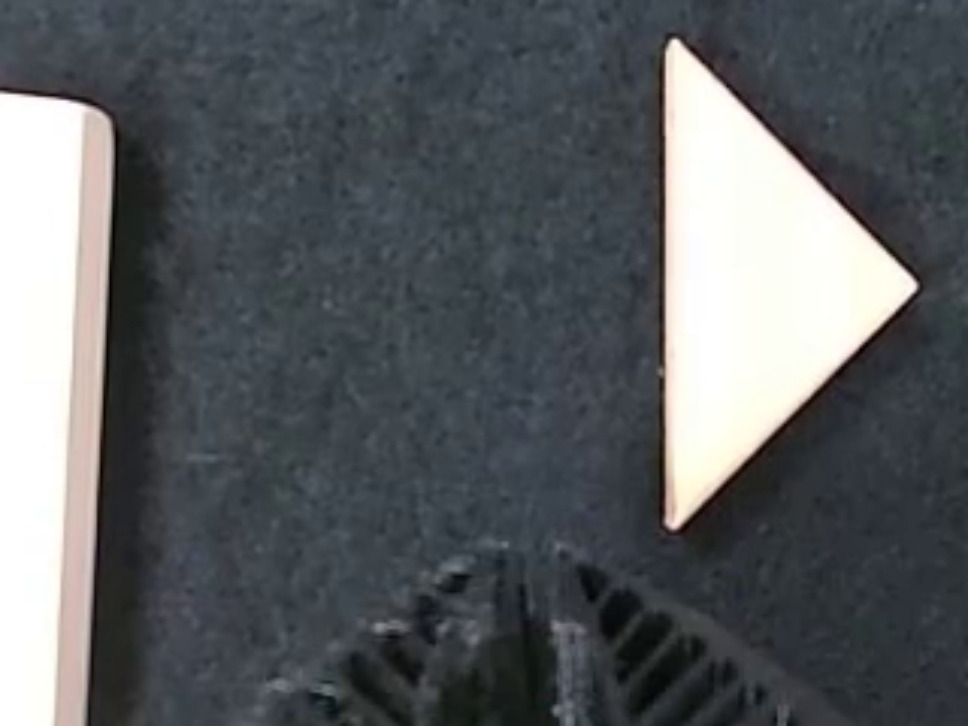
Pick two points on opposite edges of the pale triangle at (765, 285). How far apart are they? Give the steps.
True span: about 2.6 cm
Edges: (663, 285), (918, 285)
Span in pixels = 918 - 663 = 255 px
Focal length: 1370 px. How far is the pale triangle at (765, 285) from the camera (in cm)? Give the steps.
Depth = focal length * true span / span in pixels = 1370 * 2.6 / 255 = 14.0 cm
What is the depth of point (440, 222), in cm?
14.6
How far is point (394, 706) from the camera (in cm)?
11.1
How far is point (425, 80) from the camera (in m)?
0.146
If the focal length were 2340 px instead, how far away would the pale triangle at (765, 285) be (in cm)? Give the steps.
Depth = focal length * true span / span in pixels = 2340 * 2.6 / 255 = 23.9 cm
